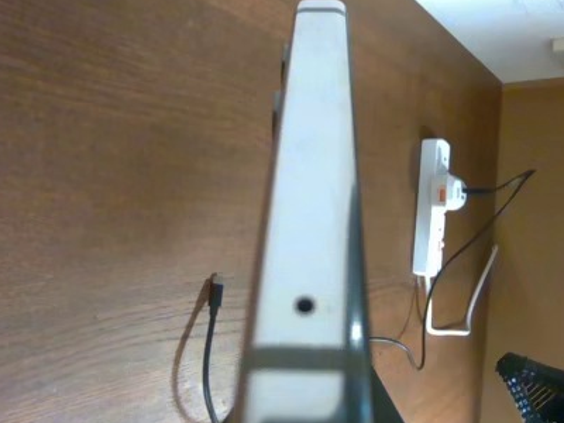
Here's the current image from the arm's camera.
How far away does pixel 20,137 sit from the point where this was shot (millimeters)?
Around 274 millimeters.

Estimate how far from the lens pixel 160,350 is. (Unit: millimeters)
Around 354 millimeters.

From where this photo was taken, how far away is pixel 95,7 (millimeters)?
Around 299 millimeters.

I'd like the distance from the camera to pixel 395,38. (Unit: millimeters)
Around 594 millimeters.

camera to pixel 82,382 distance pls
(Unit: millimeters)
Around 312 millimeters.

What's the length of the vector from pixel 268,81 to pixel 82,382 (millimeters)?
Around 281 millimeters.

